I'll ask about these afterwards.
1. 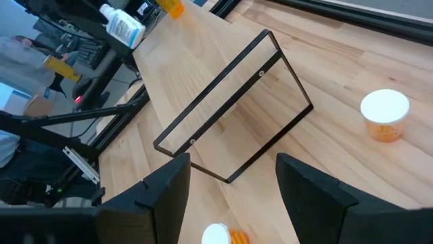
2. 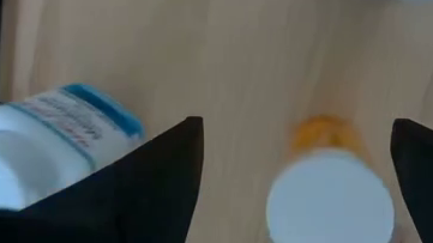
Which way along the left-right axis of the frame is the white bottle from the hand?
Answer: Left
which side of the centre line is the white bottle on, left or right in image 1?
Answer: Left
